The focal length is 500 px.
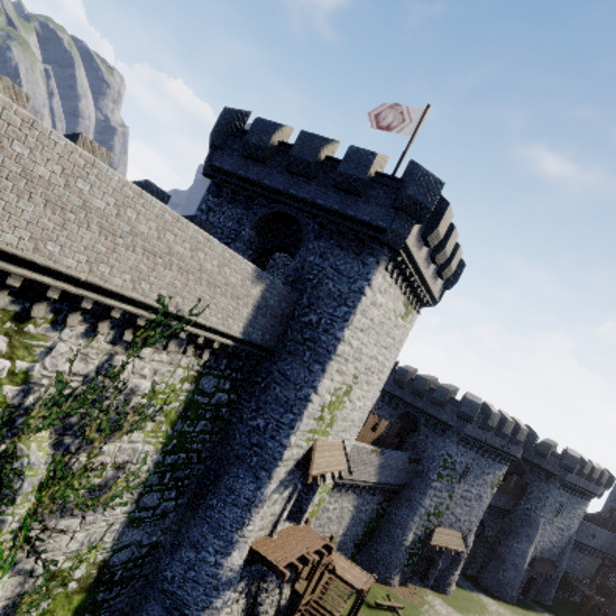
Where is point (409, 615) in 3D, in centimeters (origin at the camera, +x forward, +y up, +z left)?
(3661, -2360, -777)

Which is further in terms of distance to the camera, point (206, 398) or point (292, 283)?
point (292, 283)

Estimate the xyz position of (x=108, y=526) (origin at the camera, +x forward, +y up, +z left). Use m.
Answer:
(17.20, -7.79, 7.10)

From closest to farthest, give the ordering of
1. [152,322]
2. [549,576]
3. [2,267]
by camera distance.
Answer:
1. [2,267]
2. [152,322]
3. [549,576]

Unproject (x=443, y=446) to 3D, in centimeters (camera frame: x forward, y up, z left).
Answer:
(4134, -1179, -1144)

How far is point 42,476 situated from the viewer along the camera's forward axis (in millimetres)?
13392

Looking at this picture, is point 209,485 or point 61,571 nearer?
point 61,571

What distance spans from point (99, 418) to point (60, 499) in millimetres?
2529

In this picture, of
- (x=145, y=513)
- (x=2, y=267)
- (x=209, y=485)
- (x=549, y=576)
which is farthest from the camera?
(x=549, y=576)

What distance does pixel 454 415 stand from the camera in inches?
1626

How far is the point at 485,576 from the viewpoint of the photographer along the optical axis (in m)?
52.3

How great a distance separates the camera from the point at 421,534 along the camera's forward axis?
41803mm

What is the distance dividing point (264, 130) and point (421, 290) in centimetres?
1110

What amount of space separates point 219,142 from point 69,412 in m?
15.2

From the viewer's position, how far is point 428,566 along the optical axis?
146 ft

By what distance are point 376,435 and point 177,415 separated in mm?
21860

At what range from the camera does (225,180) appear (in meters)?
24.1

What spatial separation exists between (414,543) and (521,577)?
19.2 meters

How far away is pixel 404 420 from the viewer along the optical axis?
46770 millimetres

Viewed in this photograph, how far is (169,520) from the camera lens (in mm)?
20536

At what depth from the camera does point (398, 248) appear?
20462mm

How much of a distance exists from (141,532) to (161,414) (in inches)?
222
